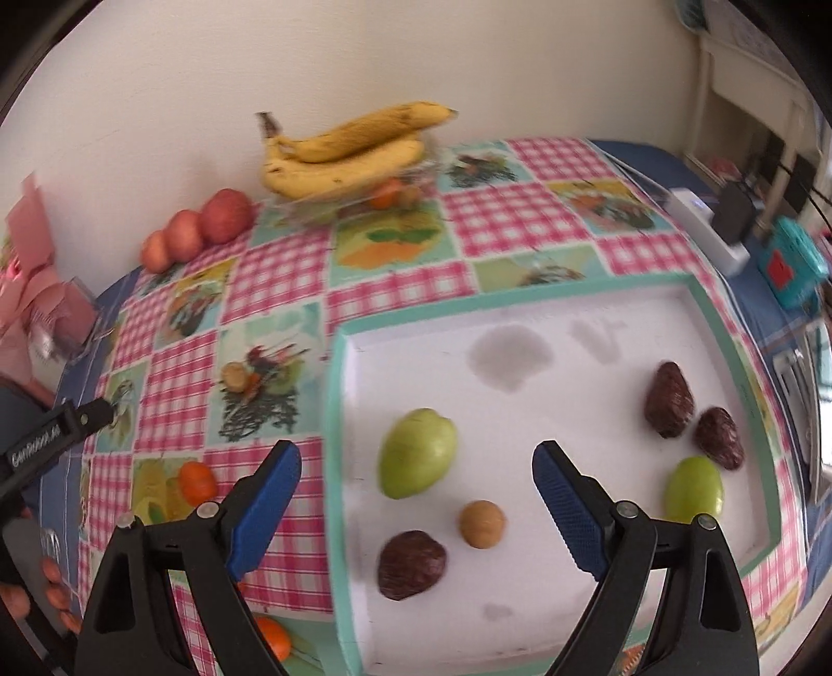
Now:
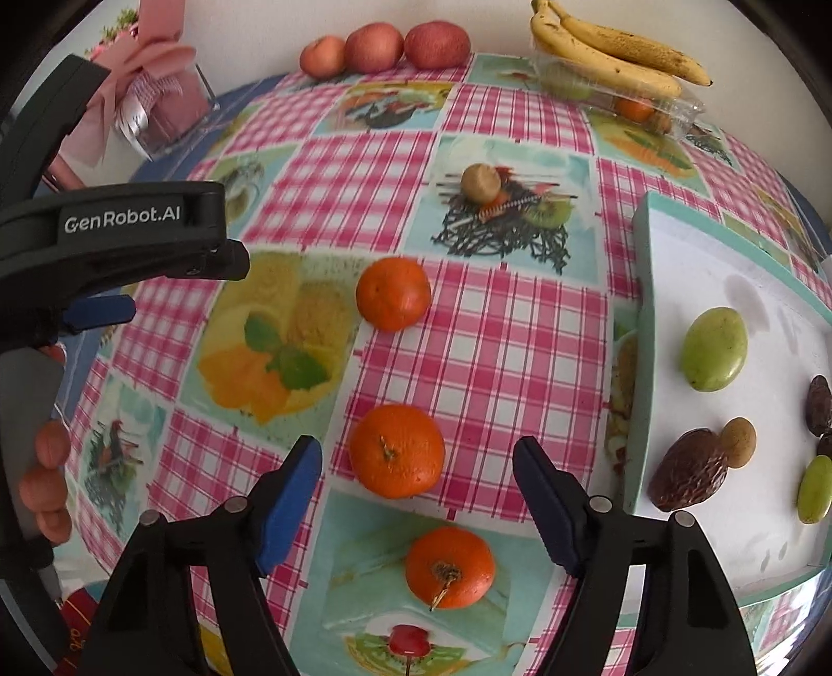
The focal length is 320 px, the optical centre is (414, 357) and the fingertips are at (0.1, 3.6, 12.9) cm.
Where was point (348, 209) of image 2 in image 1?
[178, 418]
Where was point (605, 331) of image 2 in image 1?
[324, 468]
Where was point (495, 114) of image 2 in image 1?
[256, 287]
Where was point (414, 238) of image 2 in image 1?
[210, 434]
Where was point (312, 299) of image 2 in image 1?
[172, 490]
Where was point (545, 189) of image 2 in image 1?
[284, 354]
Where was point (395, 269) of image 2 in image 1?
[190, 471]
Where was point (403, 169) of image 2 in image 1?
[201, 374]
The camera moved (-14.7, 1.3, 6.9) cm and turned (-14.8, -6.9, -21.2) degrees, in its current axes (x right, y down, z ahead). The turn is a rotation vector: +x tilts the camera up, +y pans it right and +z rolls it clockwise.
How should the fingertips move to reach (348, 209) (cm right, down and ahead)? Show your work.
Same point in image 1: (178, 418)
Lens distortion: too large to triangulate
Depth ≈ 19.3 cm
Right of the camera ≈ -4.4 cm
Down from the camera ≈ -9.8 cm
Offset = (right, down, depth) - fingertips = (-4.4, -9.8, 19.3) - (0.1, 3.6, 12.9) = (-4.5, -13.4, 6.4) cm
Between the fingers? no
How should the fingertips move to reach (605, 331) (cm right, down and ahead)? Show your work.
Same point in image 1: (324, 468)
Lens distortion: too large to triangulate
Depth ≈ 14.6 cm
Right of the camera ≈ 10.0 cm
Down from the camera ≈ -1.4 cm
Offset = (right, down, depth) - fingertips = (10.0, -1.4, 14.6) - (0.1, 3.6, 12.9) = (9.9, -5.0, 1.7) cm
Between the fingers? no
